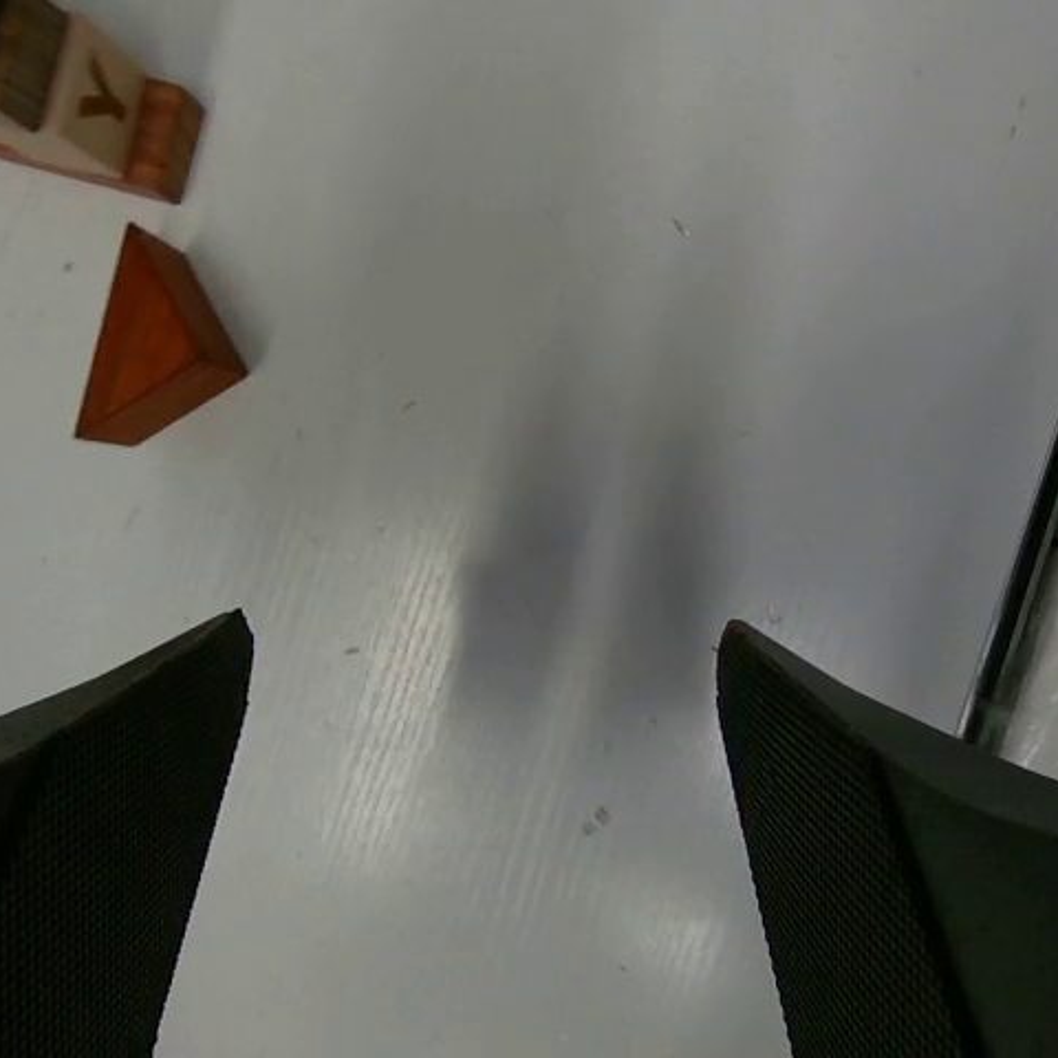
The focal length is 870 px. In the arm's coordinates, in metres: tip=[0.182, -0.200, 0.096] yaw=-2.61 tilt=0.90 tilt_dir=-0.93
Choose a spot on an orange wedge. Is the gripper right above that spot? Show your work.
Orange wedge: at (150, 344)
Going straight down, the gripper lands at: (540, 602)
Error right in the picture: about -0.099 m
Error up in the picture: about 0.067 m
Picture right, in the arm's axes = (cos(yaw), sin(yaw)) = (cos(-2.61), sin(-2.61)) = (-0.862, -0.507)
Picture up, in the arm's axes = (-sin(yaw), cos(yaw)) = (0.507, -0.862)
Move = error right * picture right + error up * picture up = -0.099 * (-0.862, -0.507) + 0.067 * (0.507, -0.862) = (0.119, -0.008) m
Goal = tip + move = (0.182, -0.200) + (0.119, -0.008) = (0.301, -0.208) m
Length of the move = sqrt(0.119^2 + (-0.008)^2) = 0.119 m
Lined up (within 0.02 m)? 0.119 >= 0.02, so no
